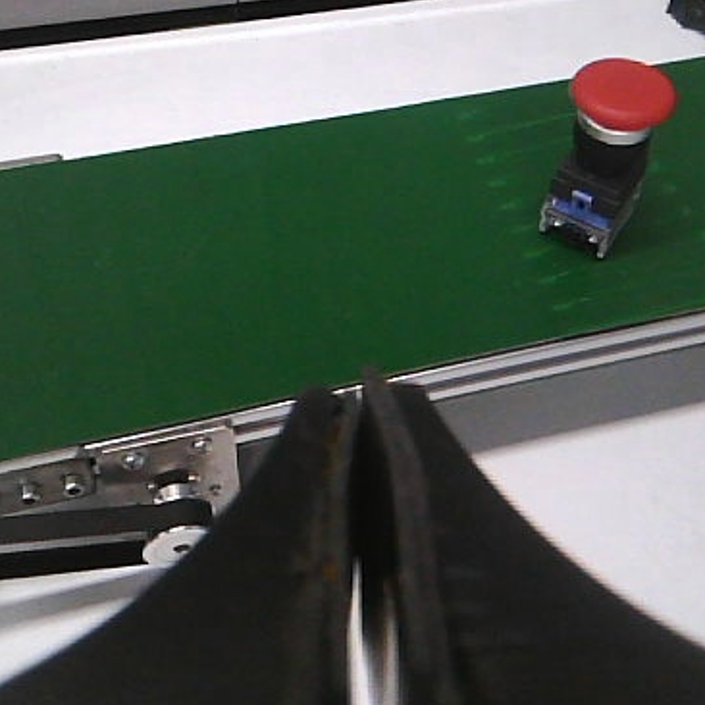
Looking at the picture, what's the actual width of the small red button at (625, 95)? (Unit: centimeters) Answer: 3.7 cm or so.
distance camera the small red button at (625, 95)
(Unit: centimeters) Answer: Looks like 35.2 cm.
